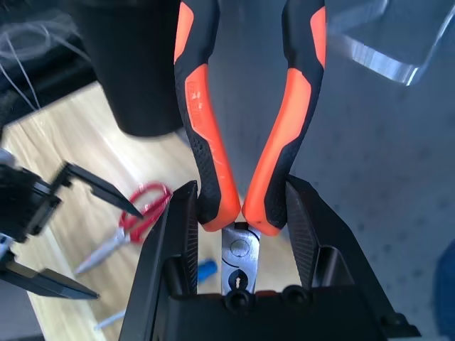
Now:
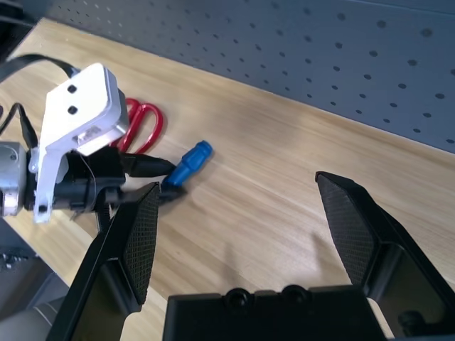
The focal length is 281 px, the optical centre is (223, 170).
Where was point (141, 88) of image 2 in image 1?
[171, 177]
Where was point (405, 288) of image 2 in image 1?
on the gripper
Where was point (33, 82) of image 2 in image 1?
[82, 125]
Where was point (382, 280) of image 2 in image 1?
on the gripper
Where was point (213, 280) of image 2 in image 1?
out of view
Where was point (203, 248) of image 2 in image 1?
out of view
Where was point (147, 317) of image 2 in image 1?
out of view
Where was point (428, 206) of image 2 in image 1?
out of view
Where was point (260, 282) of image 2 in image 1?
out of view
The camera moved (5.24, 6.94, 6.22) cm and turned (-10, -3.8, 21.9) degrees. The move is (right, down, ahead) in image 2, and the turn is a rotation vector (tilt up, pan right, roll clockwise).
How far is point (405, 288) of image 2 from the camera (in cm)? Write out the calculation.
In image 1: it moves with the camera, so can't triangulate
Depth ≈ 7.5 cm
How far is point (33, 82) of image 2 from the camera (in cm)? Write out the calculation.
In image 1: (82, 125)
Lens distortion: small
Without the rotation = (82, 125) rotated by (10, 3.8, -21.9) degrees = (85, 130)
Shift in x = 85 − 33 = 52 px
Pixels from centre = 85 − 223 = -138 px
Depth = (focal length × move right − pixels from centre × move ahead) / shift = (281 × 5.24 − (-138) × 6.22) / 52 = (1472.44 − (-858.36)) / 52 = 2330.8 / 52 = 44.8 cm
